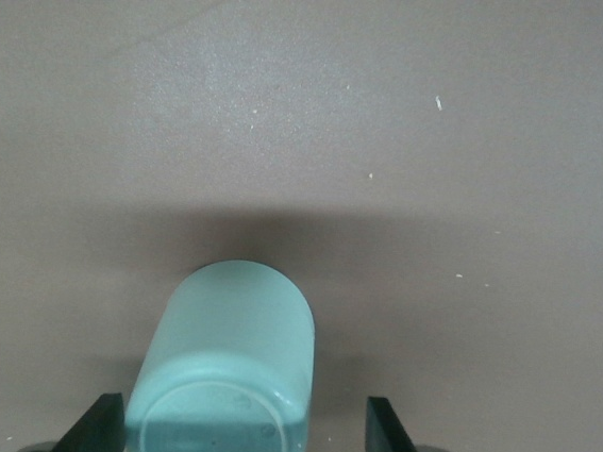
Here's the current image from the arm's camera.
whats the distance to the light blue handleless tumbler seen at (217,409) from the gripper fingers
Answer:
1.9 in from the fingertips.
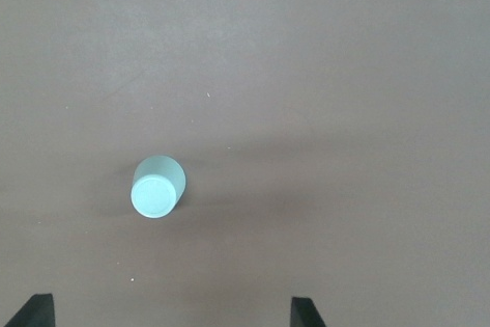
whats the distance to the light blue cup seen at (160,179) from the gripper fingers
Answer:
13.2 in from the fingertips.
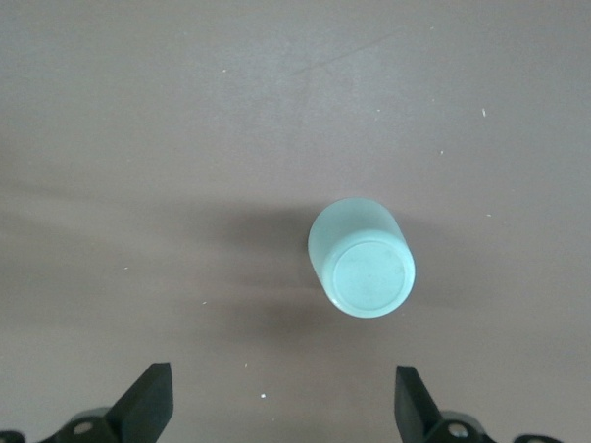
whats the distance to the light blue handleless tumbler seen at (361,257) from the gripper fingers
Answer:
3.4 in from the fingertips.
